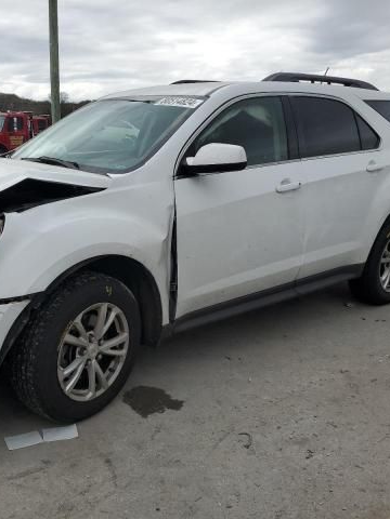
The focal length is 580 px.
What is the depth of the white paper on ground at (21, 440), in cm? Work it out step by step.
Endpoints: (5, 444), (42, 436)
Physical size ≈ 18.3 cm
Apparent size = √((42 - 5)² + (444 - 436)²) = 38 px
Depth = focal length × physical size / apparent size = 580 × 18.3 / 38 = 279.3 cm
